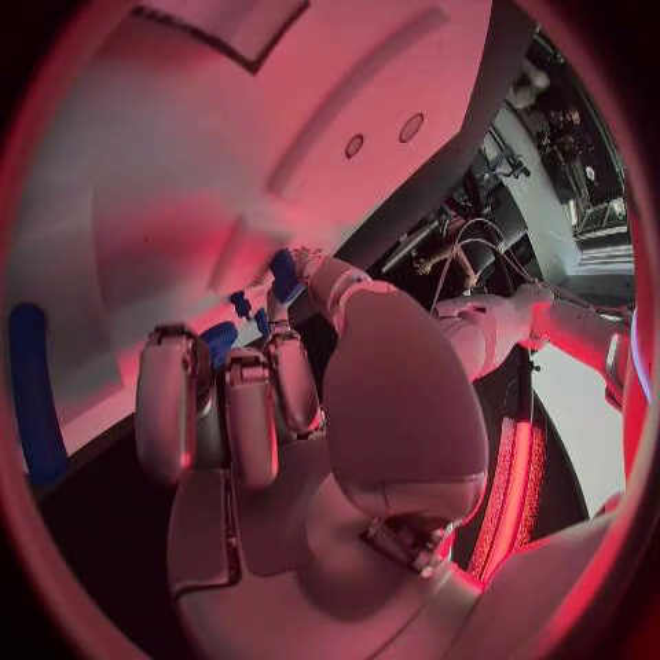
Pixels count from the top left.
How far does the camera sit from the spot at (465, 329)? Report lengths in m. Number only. 0.195
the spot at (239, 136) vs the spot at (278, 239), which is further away spot at (278, 239)
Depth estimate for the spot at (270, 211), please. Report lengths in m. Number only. 0.090
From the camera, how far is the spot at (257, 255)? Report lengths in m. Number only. 0.115
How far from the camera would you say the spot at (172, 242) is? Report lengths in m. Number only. 0.062
